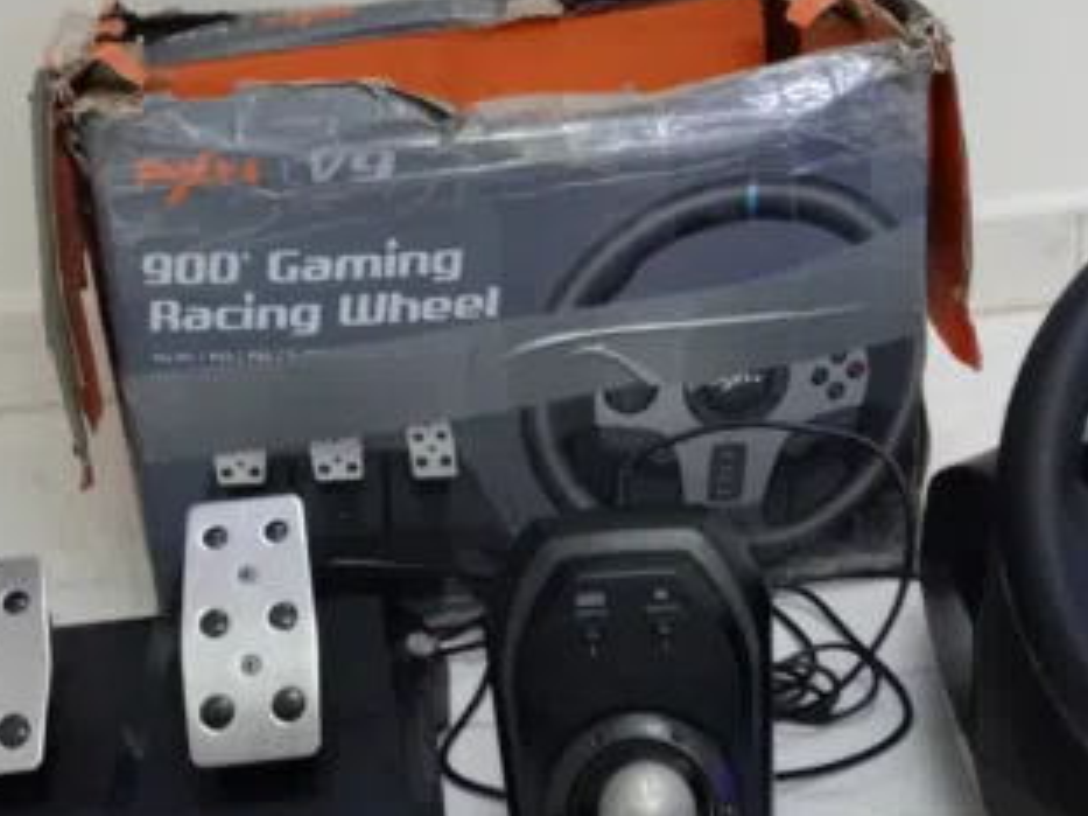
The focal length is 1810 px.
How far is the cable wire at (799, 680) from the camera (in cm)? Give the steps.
Opposite edges: (434, 637), (893, 634)
True size: about 23.5 cm
Size in the image = sqrt((893 - 434)^2 + (637 - 634)^2) = 459 px
Distance = focal length * true size / size in the image = 1810 * 23.5 / 459 = 92.7 cm
